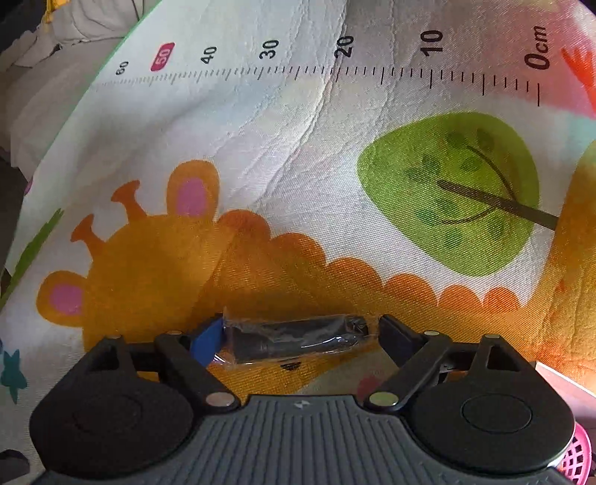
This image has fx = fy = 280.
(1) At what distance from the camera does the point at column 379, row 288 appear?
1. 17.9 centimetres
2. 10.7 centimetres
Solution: 1. 17.9 centimetres
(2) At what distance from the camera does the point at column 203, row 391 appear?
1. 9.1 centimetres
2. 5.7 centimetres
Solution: 2. 5.7 centimetres
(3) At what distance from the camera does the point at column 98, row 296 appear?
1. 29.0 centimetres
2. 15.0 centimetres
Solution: 2. 15.0 centimetres
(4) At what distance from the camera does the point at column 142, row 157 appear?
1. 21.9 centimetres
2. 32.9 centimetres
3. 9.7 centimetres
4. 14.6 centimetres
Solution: 1. 21.9 centimetres
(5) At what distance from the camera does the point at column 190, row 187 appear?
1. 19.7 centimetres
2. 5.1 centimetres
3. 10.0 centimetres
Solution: 1. 19.7 centimetres
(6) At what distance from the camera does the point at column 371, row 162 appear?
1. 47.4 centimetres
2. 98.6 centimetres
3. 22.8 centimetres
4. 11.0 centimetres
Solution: 3. 22.8 centimetres
